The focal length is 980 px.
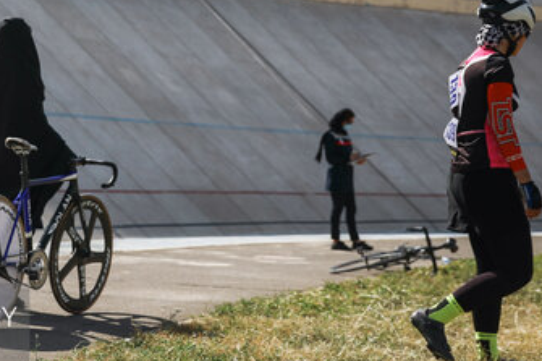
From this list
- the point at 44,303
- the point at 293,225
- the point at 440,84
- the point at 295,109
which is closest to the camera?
the point at 44,303

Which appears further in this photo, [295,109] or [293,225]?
[295,109]

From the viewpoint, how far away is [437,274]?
934 cm

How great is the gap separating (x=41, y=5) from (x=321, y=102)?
5.90 m

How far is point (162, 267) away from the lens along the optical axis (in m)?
9.64

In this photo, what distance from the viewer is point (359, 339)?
5.60 metres

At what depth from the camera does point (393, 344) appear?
5.54m

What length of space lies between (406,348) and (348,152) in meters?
7.37

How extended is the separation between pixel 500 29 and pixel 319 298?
2.78m

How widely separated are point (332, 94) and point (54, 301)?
45.9 feet

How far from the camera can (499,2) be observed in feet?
16.9

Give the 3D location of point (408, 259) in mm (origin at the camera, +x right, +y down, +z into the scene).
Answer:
(1331, 768, 9761)

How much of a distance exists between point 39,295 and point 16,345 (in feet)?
6.60

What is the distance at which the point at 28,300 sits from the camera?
6678 mm

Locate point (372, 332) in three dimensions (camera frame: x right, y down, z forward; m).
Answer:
(0.59, 0.89, 5.88)

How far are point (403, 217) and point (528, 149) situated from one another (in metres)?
5.73

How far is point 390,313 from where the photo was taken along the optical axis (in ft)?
21.8

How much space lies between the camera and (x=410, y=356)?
5.16m

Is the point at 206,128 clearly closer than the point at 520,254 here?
No

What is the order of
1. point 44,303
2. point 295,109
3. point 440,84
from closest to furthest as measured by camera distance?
point 44,303 → point 295,109 → point 440,84

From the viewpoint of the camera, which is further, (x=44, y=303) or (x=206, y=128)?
(x=206, y=128)

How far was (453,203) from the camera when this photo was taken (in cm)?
523

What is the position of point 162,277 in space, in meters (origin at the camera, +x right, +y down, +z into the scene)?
(-0.98, 0.87, 8.82)
